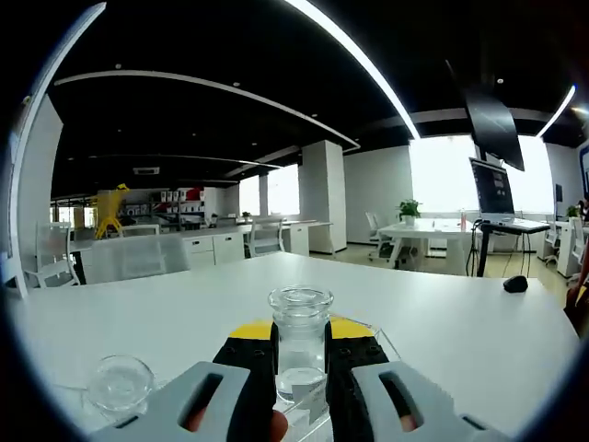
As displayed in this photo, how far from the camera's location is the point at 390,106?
2.825 meters

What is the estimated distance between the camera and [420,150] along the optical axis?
3.788m

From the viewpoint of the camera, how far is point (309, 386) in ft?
0.278

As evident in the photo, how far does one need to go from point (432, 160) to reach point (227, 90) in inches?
172.11

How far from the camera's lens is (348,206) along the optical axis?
17.403ft

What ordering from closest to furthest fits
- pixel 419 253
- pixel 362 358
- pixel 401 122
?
pixel 362 358, pixel 419 253, pixel 401 122

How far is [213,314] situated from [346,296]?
1.073 ft

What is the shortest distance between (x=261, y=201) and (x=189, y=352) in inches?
205.83

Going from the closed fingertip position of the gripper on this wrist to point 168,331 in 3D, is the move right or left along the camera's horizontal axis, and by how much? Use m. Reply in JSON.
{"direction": "left", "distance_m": 0.258}

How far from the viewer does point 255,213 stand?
5.327 meters

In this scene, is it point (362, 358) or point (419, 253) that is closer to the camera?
point (362, 358)

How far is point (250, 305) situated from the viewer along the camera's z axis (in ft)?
1.413

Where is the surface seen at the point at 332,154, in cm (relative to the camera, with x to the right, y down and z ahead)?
(74.3, -160.9, 426.7)

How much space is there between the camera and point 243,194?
5.359 meters

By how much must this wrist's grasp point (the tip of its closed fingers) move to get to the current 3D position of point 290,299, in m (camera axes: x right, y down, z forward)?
(-0.003, -0.009, -0.024)

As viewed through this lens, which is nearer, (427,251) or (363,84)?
(363,84)

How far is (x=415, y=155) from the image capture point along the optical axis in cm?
388.8

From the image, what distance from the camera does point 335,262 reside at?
79.1cm

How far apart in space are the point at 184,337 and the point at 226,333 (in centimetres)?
8.5

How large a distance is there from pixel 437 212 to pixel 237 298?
15.128 feet

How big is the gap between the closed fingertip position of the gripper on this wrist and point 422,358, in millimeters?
248

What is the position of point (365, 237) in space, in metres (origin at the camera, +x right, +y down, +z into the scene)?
(1.730, 0.351, 4.963)

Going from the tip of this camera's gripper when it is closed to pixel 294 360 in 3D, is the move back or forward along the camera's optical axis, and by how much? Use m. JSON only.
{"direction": "back", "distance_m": 0.033}

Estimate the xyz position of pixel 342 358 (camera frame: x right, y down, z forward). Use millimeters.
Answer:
(17, 55, 65)

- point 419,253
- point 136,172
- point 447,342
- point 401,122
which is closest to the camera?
point 447,342

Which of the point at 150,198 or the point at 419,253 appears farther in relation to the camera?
the point at 150,198

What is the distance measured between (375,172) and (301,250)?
3.083m
